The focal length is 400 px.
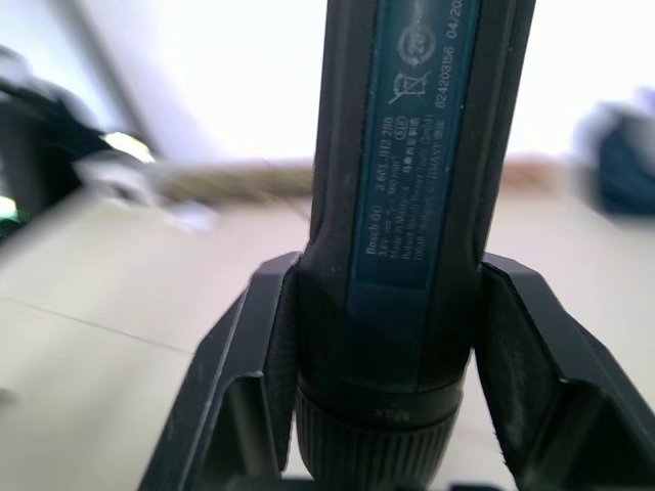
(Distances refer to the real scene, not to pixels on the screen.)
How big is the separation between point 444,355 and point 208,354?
0.043 metres

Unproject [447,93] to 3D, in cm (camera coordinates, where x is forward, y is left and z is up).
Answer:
(6.2, -1.8, 2.3)

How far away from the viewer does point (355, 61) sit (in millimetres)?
63

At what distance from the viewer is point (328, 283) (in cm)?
7.4

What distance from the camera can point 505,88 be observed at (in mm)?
63

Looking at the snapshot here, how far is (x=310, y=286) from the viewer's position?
0.077 meters

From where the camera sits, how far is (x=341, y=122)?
0.217 feet

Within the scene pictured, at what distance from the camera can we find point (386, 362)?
7.5 cm

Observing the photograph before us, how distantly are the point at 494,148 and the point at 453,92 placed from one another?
12mm

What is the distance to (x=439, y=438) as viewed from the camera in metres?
0.085

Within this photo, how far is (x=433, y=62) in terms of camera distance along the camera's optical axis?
2.42 inches

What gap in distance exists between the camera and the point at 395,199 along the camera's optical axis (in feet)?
0.218

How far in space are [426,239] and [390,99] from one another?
0.077ft

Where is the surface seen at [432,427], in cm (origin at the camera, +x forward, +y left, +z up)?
(8.1, -2.1, -3.7)

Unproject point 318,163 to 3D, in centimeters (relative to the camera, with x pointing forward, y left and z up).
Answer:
(7.2, 0.2, 1.4)

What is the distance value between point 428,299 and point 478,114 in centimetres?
3.2
